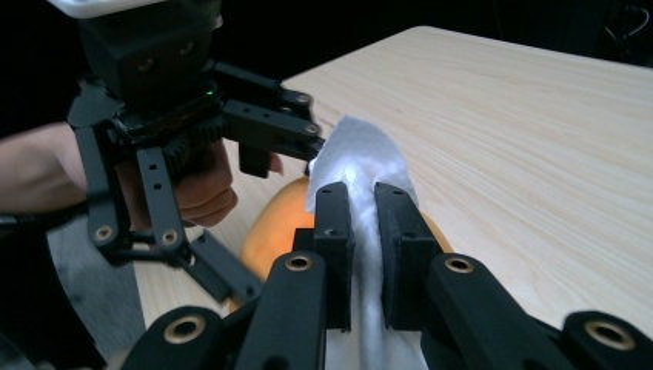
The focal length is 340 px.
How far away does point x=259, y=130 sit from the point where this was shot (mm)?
Estimated at 168 millimetres.
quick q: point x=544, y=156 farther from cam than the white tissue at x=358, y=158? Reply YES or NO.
YES
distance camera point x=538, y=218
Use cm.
Looks like 26.7 centimetres.
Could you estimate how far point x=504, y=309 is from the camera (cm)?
Somewhere near 5.4 centimetres.
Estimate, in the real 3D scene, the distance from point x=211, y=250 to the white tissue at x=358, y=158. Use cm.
My estimate is 6.6 centimetres.
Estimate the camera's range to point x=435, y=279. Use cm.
Its depth is about 6.5 centimetres.
